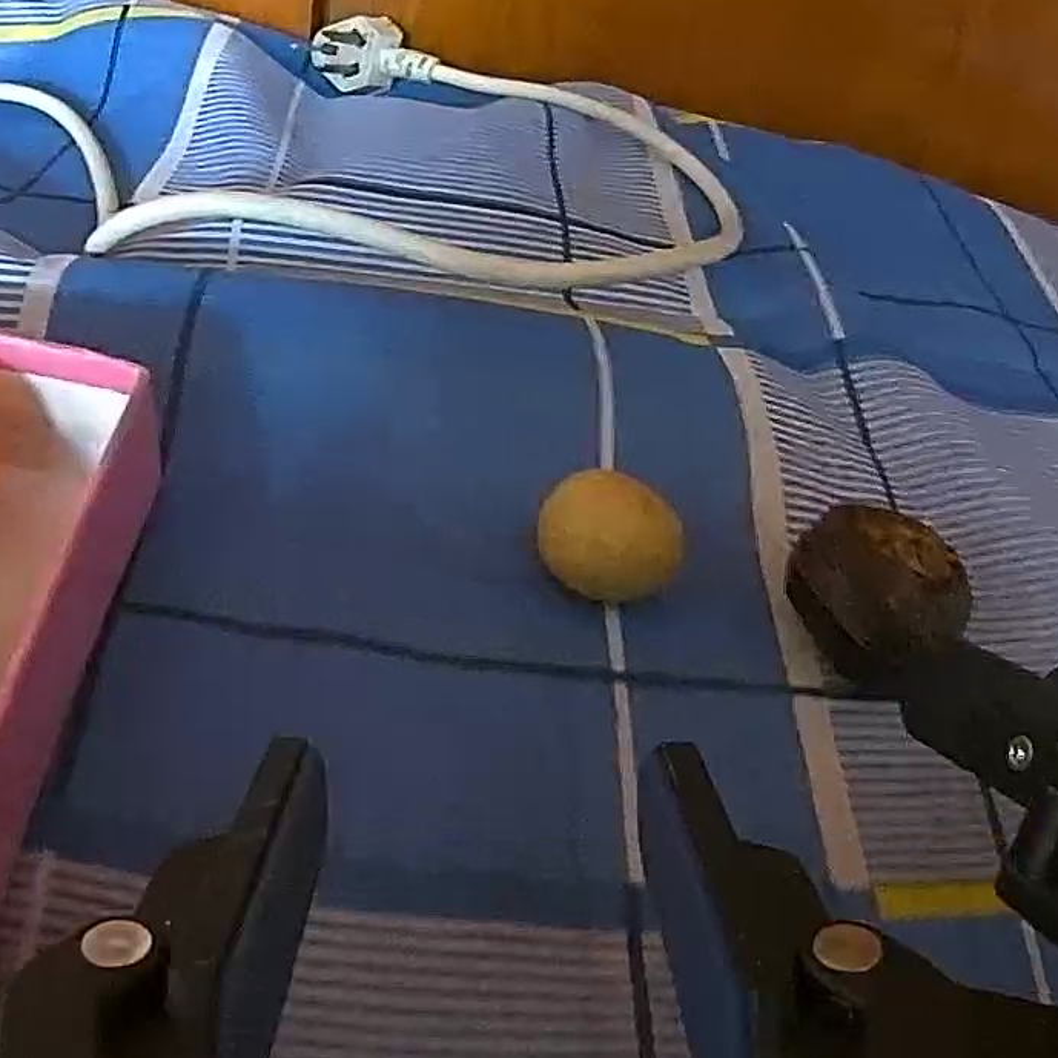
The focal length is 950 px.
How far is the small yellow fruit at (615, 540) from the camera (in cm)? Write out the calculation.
Real size ≈ 2.9 cm
Edges: (542, 504), (676, 571)
Size in the image = sqrt((676 - 542)^2 + (571 - 504)^2) = 150 px
Distance = focal length * real size / size in the image = 950 * 2.9 / 150 = 18.4 cm
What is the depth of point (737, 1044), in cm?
6.8
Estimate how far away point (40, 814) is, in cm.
13.4
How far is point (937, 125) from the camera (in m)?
0.373
